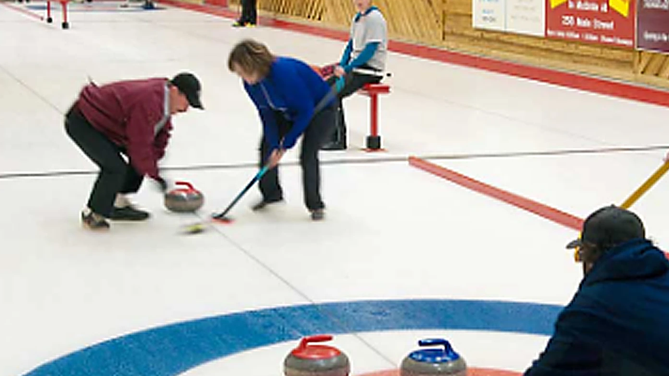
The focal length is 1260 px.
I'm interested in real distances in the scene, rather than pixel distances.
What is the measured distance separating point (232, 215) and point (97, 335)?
106 inches

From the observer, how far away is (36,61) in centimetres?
1791

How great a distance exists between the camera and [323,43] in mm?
21307

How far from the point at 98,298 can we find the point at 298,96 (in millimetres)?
1973

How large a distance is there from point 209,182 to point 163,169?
613mm

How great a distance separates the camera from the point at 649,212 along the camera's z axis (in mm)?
8274

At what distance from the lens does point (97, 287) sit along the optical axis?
664 cm

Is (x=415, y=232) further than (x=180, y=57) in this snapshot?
No

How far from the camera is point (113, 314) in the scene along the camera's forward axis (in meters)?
6.14

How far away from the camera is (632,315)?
304 cm

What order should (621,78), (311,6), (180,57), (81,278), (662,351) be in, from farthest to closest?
1. (311,6)
2. (180,57)
3. (621,78)
4. (81,278)
5. (662,351)

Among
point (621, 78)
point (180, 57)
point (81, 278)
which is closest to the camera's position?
point (81, 278)

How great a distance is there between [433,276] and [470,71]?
1061cm

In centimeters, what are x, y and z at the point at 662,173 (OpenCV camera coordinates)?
(139, -6, 530)

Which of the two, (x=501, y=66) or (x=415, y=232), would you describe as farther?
(x=501, y=66)

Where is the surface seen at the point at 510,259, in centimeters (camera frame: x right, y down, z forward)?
(100, 40, 714)

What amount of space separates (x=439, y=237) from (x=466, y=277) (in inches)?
38.4

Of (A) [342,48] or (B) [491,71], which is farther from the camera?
(A) [342,48]

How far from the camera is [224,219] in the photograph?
27.0 feet

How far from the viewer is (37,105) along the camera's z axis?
13717mm

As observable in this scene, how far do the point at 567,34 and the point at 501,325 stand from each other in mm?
10276

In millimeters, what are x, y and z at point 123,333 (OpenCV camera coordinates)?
(-965, 667, 5814)

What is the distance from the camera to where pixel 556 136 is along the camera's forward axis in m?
11.6
